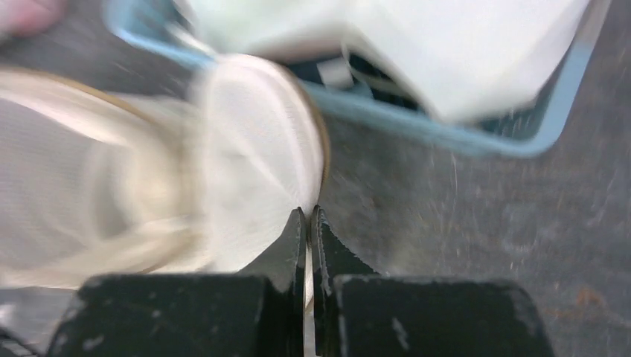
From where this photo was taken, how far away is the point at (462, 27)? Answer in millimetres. Estimated at 162 millimetres.
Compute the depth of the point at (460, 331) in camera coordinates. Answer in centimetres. About 3.1 centimetres.
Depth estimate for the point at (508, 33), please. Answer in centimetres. Approximately 14.7 centimetres.
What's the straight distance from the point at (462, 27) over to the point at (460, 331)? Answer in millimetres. roughly 172 millimetres
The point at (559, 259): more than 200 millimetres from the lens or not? yes
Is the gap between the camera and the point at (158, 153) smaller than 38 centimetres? yes
